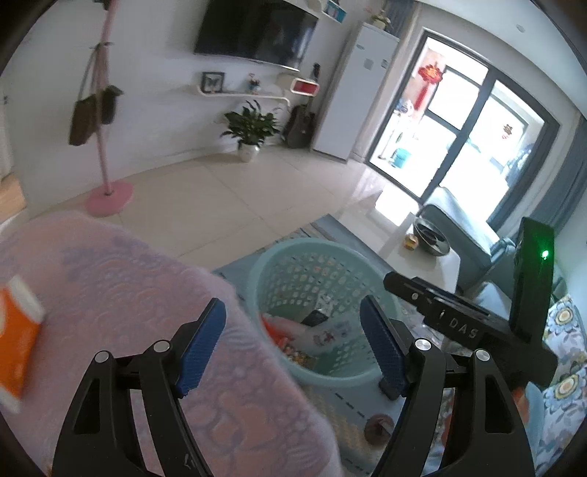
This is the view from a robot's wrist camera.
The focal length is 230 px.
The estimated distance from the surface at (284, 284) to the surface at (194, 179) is 1384 mm.
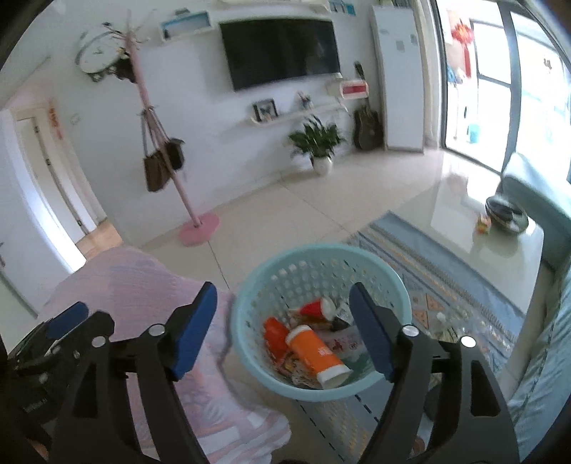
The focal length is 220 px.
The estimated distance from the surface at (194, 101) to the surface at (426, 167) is 2191 mm.
